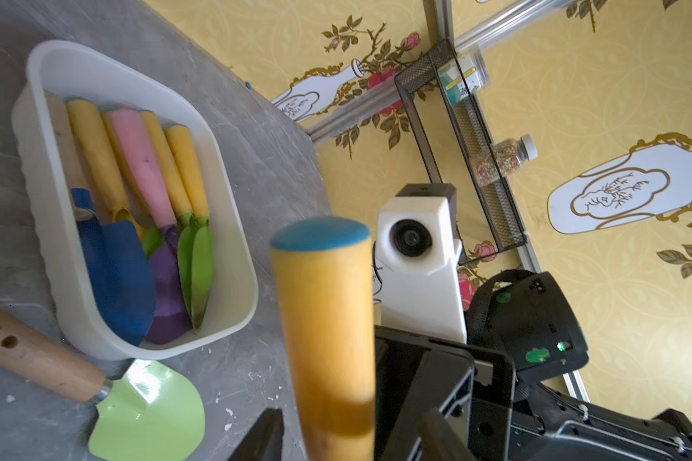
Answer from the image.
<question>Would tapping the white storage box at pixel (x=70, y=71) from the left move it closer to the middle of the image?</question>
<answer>Yes</answer>
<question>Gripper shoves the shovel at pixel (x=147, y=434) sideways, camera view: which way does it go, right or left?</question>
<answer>Left</answer>
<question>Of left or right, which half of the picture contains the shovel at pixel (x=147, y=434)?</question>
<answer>Left</answer>
